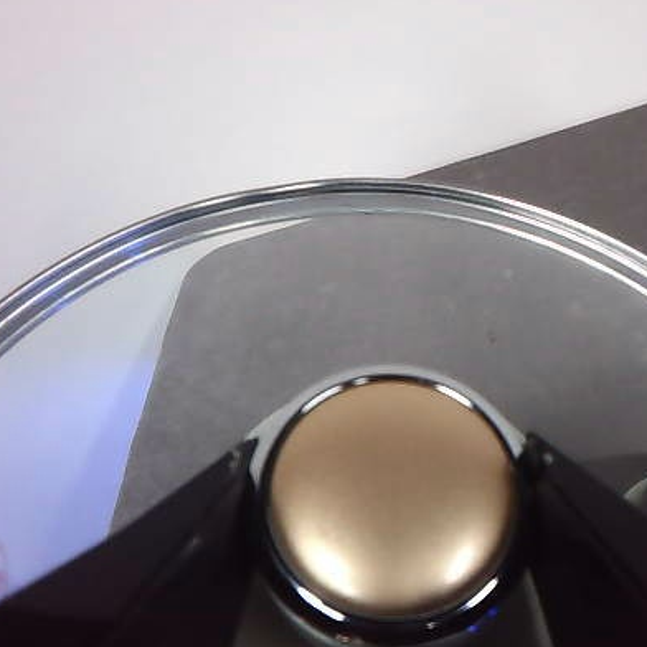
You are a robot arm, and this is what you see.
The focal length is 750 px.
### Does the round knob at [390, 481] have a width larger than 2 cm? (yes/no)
yes

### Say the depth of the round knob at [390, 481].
11.1 cm

